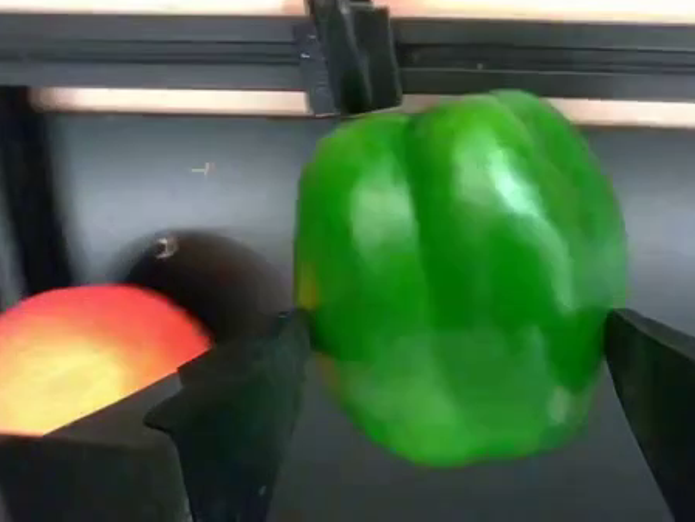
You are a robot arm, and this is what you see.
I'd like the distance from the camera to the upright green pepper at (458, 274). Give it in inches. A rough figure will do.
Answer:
4 inches
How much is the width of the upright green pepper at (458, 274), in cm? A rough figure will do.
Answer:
7 centimetres
